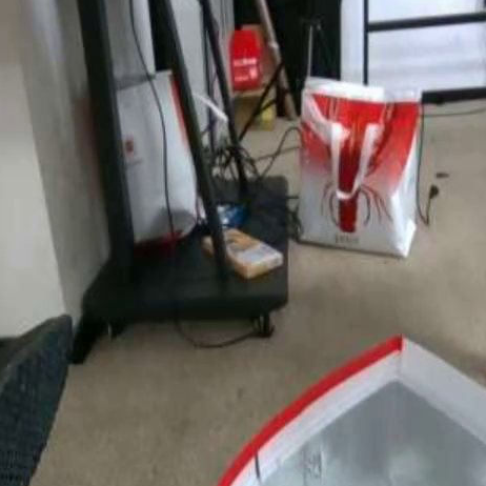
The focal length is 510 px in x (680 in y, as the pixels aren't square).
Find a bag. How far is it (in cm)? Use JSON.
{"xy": [359, 130], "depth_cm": 116.2}
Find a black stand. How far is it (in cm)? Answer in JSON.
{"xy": [173, 283], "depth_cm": 102.6}
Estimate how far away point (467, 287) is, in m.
1.10
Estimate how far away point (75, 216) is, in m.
0.98
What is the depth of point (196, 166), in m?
0.94
